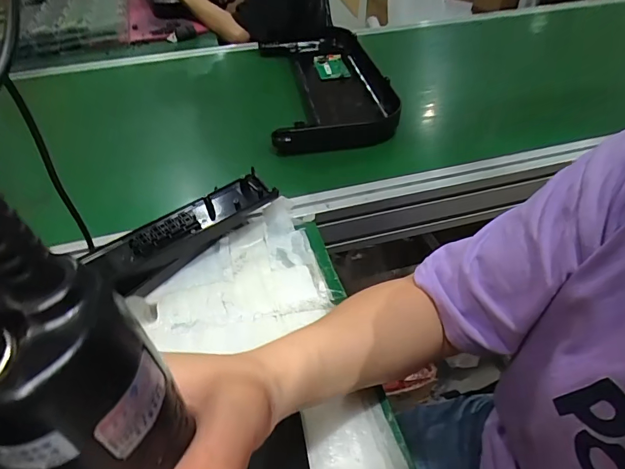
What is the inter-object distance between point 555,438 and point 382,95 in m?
0.557

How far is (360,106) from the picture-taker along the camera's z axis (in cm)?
70.5

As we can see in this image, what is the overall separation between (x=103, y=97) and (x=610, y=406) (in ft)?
3.733

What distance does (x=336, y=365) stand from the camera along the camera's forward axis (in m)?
0.243

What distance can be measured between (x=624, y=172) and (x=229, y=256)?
35.1 cm

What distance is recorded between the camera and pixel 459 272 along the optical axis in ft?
1.020

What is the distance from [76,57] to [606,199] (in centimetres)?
111.6

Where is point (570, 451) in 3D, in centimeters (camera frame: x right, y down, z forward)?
(15.6, 13.0, 24.4)

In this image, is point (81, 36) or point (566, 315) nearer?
point (566, 315)

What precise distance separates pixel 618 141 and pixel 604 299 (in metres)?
0.094

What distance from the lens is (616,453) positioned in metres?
0.216

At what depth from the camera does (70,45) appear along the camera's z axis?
3.165 ft

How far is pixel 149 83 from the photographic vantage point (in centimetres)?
93.0

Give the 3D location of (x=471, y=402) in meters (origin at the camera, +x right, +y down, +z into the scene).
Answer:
(0.203, 0.215, 0.518)

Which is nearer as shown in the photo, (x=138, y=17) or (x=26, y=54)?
(x=26, y=54)

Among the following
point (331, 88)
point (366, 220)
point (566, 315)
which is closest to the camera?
point (566, 315)

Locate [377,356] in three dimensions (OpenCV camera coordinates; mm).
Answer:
(45, 85, 282)

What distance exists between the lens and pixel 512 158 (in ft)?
1.855

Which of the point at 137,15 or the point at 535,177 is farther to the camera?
the point at 137,15

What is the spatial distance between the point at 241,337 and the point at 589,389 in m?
0.269

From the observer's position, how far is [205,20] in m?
1.093

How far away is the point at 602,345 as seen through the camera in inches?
9.06

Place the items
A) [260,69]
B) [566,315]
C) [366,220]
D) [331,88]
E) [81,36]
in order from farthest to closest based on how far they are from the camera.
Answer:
[81,36]
[260,69]
[331,88]
[366,220]
[566,315]
